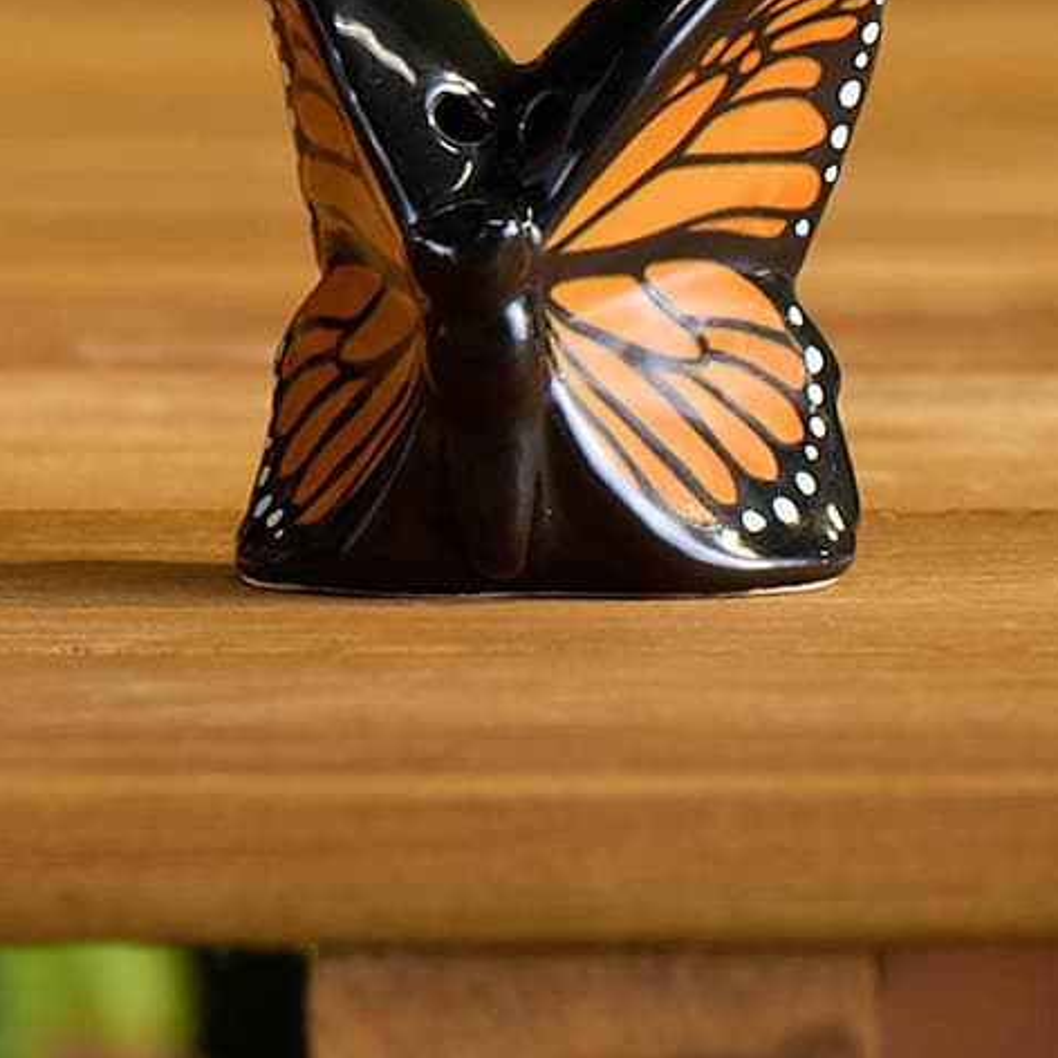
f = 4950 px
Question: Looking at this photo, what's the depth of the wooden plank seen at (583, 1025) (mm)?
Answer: 400

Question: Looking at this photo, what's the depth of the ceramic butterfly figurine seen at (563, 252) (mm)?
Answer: 442

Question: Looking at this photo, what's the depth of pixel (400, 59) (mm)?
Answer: 443

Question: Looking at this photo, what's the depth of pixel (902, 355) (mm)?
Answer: 535

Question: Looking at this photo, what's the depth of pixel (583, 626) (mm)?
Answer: 437

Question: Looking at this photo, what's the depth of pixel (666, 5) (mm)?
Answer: 440

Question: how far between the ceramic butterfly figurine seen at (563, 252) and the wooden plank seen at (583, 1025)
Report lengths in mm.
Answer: 75

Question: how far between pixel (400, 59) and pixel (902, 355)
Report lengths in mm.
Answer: 110

